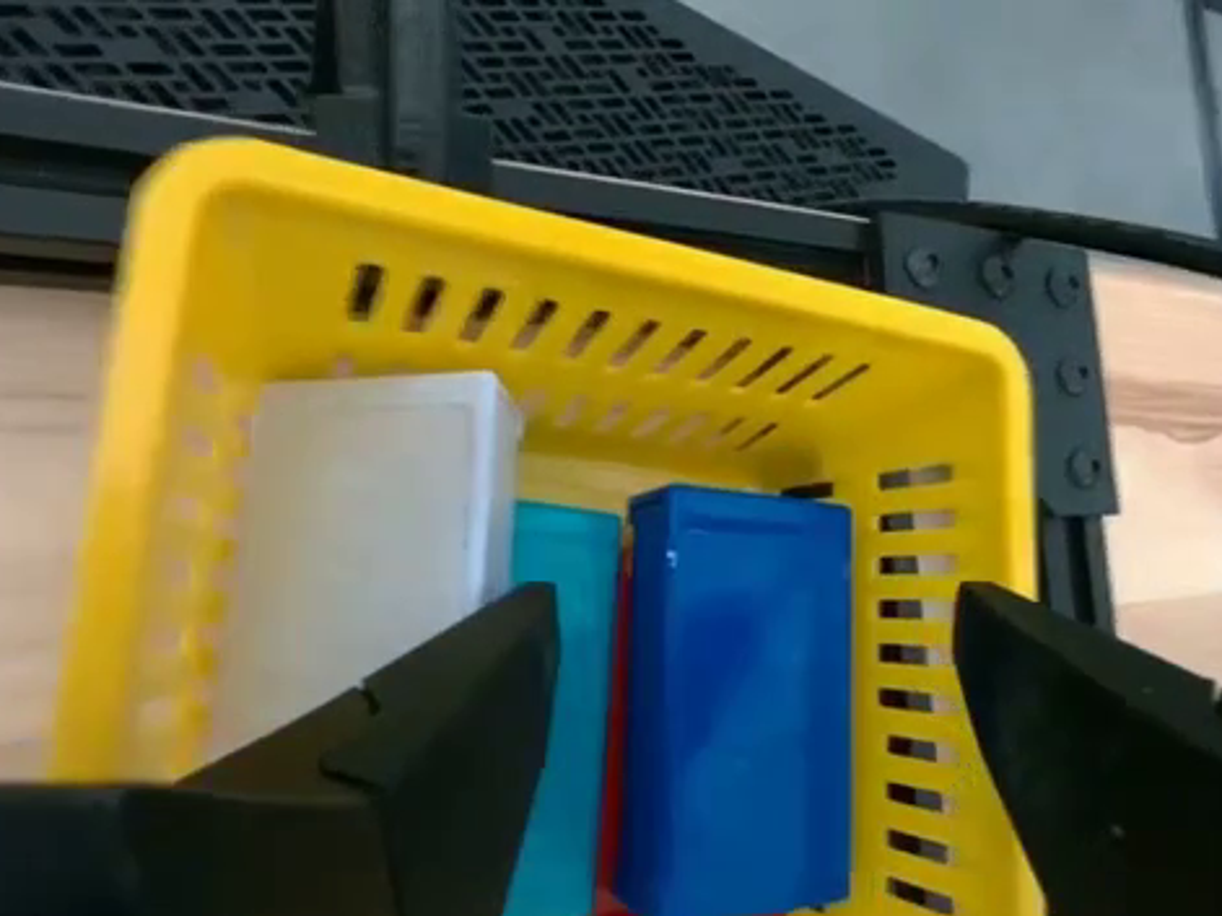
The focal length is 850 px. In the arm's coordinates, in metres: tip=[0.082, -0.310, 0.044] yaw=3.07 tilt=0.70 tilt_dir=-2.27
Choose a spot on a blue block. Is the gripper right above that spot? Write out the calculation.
Blue block: at (740, 611)
Spot straight below the gripper: (703, 623)
Error right in the image ≈ 0.007 m
Error up in the image ≈ 0.002 m
Image right, in the arm's axes = (cos(yaw), sin(yaw)) = (cos(3.07), sin(3.07)) = (-0.997, 0.072)
Image up, in the arm's axes = (-sin(yaw), cos(yaw)) = (-0.072, -0.997)
Move = error right × image right + error up × image up = 0.007 × (-0.997, 0.072) + 0.002 × (-0.072, -0.997) = (-0.007, -0.001) m
New position = tip + move = (0.082, -0.310) + (-0.007, -0.001) = (0.075, -0.311) m
Distance to move = √((-0.007)² + (-0.001)²) = 0.007 m
Lined up (within 0.02 m)? 0.007 < 0.02, so yes
